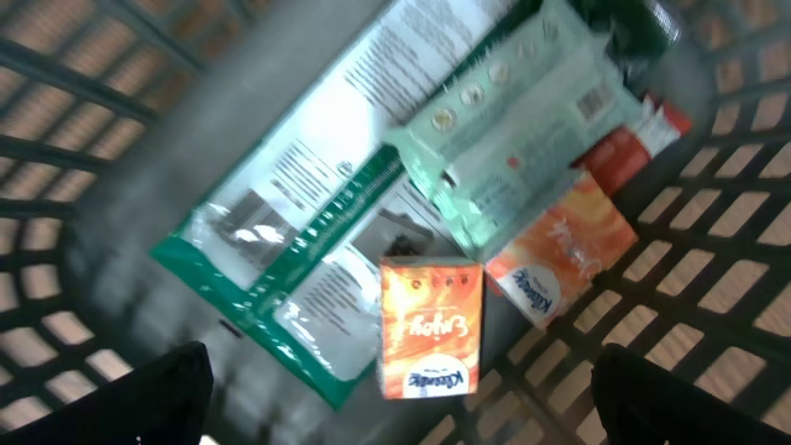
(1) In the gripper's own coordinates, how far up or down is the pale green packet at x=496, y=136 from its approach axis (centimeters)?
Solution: It's 2.0 cm up.
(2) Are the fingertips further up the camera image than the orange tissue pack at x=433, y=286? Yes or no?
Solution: No.
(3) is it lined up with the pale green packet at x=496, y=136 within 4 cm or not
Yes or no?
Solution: no
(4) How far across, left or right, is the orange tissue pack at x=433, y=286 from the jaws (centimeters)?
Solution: Maybe 1.9 cm right.
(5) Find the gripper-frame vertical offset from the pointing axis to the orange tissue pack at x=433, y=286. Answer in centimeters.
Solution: Move the gripper 4.7 cm down.
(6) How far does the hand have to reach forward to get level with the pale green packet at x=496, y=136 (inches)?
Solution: 5.5 in in the pointing direction.
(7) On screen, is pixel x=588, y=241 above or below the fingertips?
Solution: Pixel x=588, y=241 appears above the fingertips in the 2D image.
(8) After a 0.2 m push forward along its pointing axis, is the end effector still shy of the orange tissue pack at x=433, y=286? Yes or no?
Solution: no
